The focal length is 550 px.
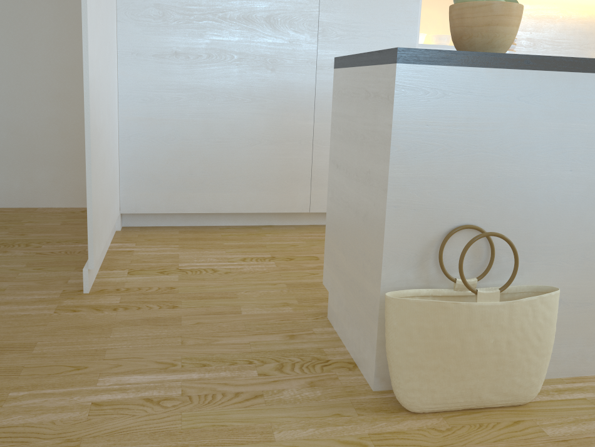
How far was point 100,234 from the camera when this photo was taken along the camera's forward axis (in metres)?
2.37

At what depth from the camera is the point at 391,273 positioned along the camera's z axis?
153 centimetres

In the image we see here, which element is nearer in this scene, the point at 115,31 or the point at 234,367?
the point at 234,367

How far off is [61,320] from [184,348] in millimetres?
500

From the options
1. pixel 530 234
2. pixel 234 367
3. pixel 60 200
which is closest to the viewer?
pixel 530 234

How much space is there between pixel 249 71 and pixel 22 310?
5.64 ft

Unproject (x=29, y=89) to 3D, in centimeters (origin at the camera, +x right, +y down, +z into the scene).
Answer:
(-168, -84, 341)

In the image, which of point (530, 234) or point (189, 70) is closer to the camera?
point (530, 234)

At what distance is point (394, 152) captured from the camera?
4.75ft

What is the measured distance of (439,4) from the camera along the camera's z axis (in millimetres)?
3774

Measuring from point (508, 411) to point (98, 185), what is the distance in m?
1.72

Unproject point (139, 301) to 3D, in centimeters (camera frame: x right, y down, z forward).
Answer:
(-61, 30, 217)

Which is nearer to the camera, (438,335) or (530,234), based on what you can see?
(438,335)

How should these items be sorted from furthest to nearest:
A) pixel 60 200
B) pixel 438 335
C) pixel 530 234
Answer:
pixel 60 200 → pixel 530 234 → pixel 438 335

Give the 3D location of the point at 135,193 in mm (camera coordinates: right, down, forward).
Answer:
(-911, -170, 3103)

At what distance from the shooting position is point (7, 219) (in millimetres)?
3266

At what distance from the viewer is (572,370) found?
1.74 m

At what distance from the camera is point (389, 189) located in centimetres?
147

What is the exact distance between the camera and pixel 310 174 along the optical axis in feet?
10.8

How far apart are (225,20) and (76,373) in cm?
206

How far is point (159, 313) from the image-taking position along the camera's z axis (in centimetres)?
206

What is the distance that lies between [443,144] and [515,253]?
1.11 feet

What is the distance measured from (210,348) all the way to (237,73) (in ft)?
5.74
